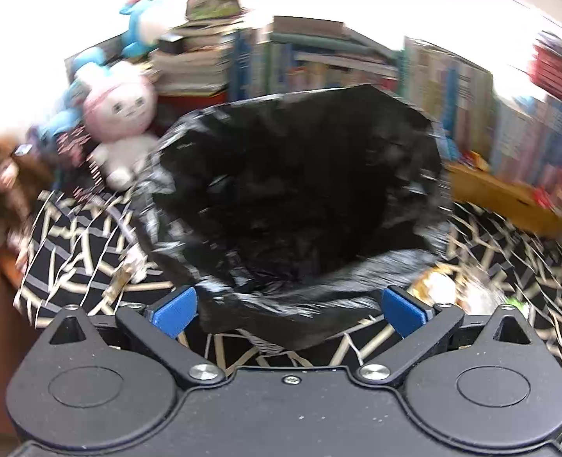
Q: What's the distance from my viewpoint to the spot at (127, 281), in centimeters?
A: 41.6
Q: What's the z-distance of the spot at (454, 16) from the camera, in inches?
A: 19.6
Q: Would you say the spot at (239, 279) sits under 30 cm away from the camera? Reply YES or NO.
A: NO
